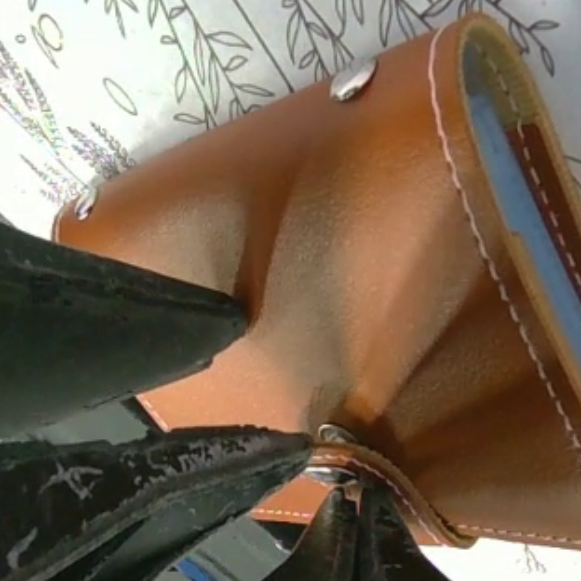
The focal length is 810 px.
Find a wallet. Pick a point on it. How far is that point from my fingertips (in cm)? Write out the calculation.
Where the fingertips would meet: pixel (361, 503), depth ≈ 14.9 cm
Wallet: pixel (365, 207), depth ≈ 10.3 cm
Forward = object depth − fingertip depth = 10.3 − 14.9 = -4.6 cm
Right of the fingertips ≈ 0.1 cm
Down from the fingertips ≈ -4.3 cm
Total distance = √(forward² + right² + down²) = √((-4.6)² + 0.1² + (-4.3)²) = 6.3 cm
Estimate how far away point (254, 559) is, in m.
0.237
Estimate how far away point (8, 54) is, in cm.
15.1
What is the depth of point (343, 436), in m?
0.137
